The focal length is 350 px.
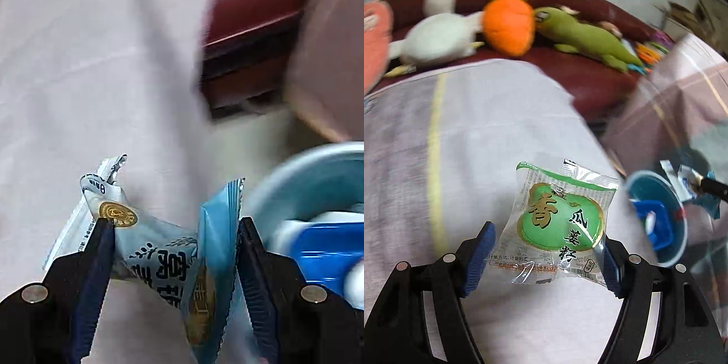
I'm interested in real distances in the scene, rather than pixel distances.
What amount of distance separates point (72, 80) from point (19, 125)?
6.7cm

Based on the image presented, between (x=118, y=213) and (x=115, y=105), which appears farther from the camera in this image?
(x=115, y=105)

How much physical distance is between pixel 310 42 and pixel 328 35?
26mm

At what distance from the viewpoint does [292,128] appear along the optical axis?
78.5cm

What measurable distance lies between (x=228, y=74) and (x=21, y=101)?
0.397 meters

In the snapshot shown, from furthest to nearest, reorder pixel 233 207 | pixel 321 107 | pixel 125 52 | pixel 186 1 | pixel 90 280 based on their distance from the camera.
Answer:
1. pixel 186 1
2. pixel 321 107
3. pixel 125 52
4. pixel 233 207
5. pixel 90 280

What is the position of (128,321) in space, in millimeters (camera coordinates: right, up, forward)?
(-34, -92, 217)

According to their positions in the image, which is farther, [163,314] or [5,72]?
[5,72]

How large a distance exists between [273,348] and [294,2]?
1.722ft

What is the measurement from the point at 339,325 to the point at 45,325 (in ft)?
0.212

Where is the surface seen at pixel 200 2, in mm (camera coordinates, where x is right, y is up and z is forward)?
(27, 251, 448)

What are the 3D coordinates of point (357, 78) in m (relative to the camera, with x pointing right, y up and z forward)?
(0.187, 0.105, 0.327)

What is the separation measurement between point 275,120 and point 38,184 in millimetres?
646

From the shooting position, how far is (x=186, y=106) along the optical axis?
0.359 meters

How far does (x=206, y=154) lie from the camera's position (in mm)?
384

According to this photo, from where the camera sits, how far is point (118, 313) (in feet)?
0.723

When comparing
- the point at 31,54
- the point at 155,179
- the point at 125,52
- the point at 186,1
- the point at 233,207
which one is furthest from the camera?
the point at 186,1

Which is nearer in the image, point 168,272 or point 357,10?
point 168,272

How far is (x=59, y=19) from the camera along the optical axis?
1.185 ft

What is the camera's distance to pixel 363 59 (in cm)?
30.7

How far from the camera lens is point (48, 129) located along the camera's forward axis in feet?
0.972

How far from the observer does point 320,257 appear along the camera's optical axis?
334 mm

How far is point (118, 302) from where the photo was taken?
22.3 centimetres
